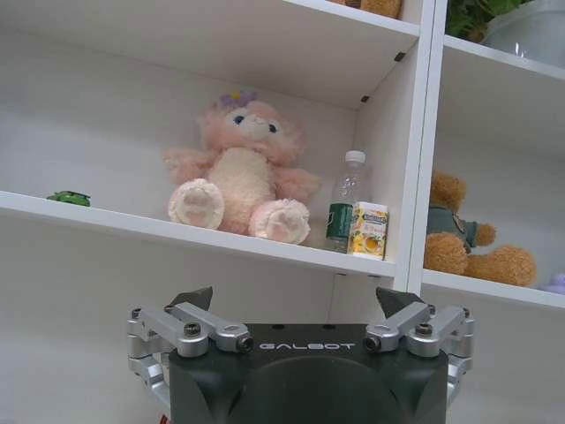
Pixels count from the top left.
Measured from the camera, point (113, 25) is 573 millimeters away.
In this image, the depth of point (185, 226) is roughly 405 millimeters.
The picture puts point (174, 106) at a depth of 664 millimeters.
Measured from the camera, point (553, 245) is 757 millimeters away.
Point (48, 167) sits 613 millimeters from the camera.
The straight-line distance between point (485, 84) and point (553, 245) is 433 millimeters.
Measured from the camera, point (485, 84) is 568 millimeters away.
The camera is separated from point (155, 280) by 616 millimeters.
